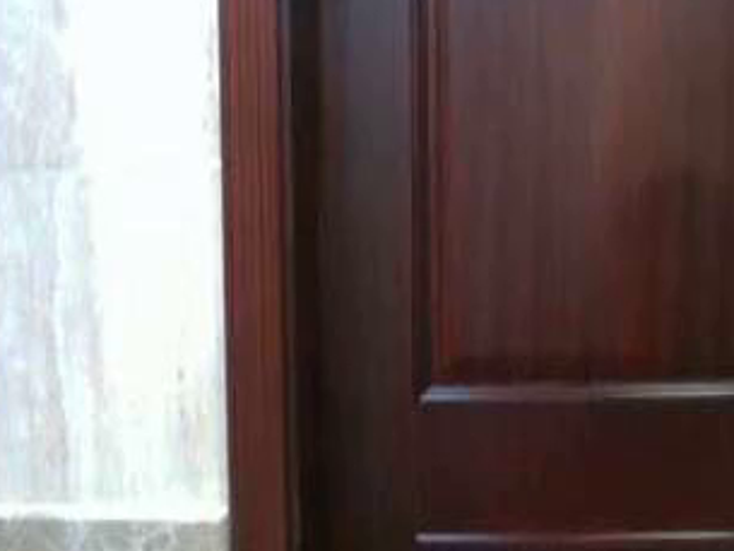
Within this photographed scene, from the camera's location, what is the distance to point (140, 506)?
845 mm

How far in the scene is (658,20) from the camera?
0.843m

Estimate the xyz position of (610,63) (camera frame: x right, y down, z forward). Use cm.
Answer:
(26.9, -17.7, 85.3)

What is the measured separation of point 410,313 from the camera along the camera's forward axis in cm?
88.4

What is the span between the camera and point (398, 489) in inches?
34.46

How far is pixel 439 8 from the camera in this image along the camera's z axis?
89.6 cm

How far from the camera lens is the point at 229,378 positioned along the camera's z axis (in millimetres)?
815

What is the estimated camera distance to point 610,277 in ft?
2.758

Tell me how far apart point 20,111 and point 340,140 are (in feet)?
1.073

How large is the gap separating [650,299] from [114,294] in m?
0.569

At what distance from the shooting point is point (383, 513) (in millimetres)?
877

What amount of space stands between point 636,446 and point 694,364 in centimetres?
9.4

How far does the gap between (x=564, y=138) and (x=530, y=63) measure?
7.2cm

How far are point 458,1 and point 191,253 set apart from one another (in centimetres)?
35.3

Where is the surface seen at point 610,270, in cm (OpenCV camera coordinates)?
(26.9, -0.6, 84.1)

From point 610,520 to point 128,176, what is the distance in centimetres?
58.0

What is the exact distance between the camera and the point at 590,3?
0.860 metres

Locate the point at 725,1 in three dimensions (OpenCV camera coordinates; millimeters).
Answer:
(393, -229, 828)
